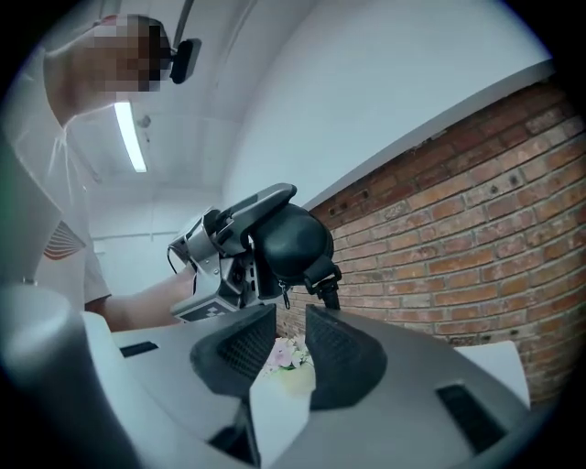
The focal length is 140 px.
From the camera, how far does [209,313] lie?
113mm

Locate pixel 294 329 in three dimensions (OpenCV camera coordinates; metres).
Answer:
(0.027, 0.798, 1.066)

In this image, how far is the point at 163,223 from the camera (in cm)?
210.4

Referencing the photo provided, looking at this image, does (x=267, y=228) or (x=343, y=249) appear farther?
(x=343, y=249)

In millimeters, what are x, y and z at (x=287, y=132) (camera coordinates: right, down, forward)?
(-26, -658, 750)

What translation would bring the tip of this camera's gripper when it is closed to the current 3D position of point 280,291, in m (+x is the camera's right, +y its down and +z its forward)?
(-0.006, 0.012, 0.050)

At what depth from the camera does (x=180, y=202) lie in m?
2.385

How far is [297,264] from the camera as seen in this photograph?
4.30 inches

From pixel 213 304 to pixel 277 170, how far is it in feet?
2.973

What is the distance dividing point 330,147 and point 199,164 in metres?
2.654

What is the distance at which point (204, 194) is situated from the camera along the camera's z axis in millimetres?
2711

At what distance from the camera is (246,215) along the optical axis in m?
0.144

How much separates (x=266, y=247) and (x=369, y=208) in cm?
55.9

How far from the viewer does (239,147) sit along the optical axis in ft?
5.482

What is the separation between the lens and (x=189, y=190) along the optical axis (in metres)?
2.540

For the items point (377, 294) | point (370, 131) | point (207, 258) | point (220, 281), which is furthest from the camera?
point (377, 294)

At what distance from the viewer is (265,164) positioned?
1.006 metres

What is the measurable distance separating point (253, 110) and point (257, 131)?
0.488 m

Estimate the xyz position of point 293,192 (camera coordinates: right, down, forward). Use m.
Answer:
(0.002, -0.049, 0.151)

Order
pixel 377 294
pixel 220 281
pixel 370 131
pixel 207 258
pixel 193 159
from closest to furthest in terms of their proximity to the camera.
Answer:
pixel 220 281, pixel 207 258, pixel 370 131, pixel 377 294, pixel 193 159

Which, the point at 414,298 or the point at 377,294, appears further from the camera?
the point at 377,294

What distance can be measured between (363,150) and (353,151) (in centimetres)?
4.1

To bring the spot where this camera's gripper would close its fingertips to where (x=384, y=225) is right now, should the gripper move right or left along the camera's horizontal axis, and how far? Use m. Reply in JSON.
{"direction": "right", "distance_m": 0.377}

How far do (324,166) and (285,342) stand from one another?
67.3 cm

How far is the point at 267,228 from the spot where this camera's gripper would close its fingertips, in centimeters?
7.2

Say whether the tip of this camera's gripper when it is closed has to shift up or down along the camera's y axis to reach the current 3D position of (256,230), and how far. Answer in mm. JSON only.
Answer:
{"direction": "up", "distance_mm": 60}

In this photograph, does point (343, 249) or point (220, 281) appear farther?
point (343, 249)
